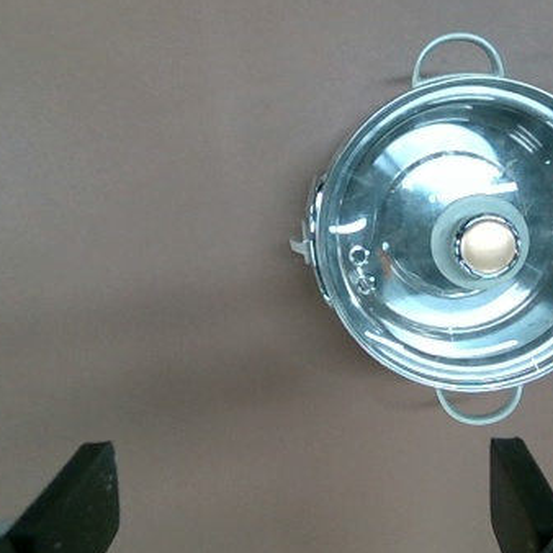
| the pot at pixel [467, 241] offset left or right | 0.095 m right |
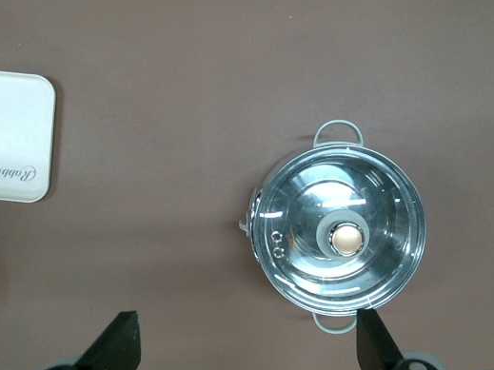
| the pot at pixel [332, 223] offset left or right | 0.090 m right |
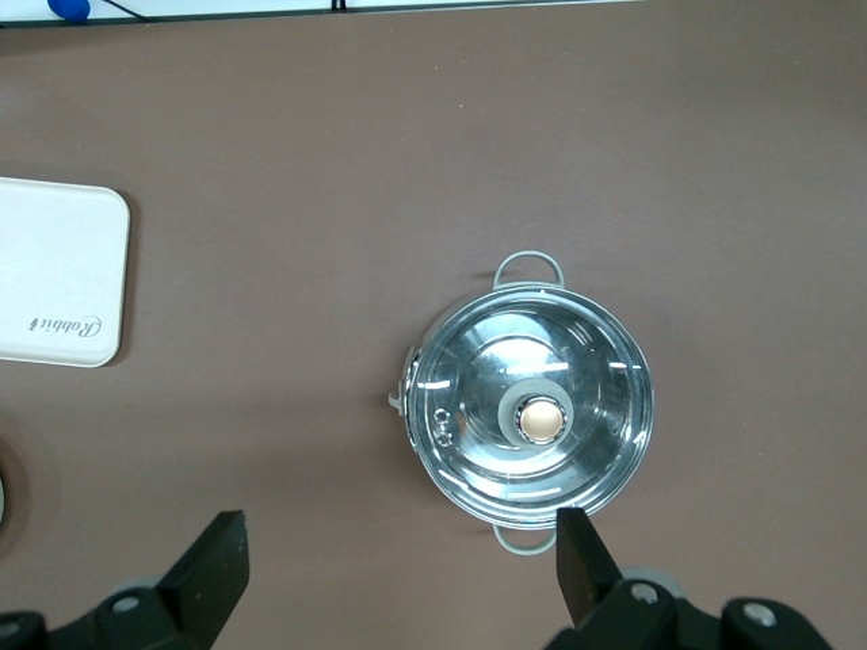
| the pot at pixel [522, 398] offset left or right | 0.090 m right |
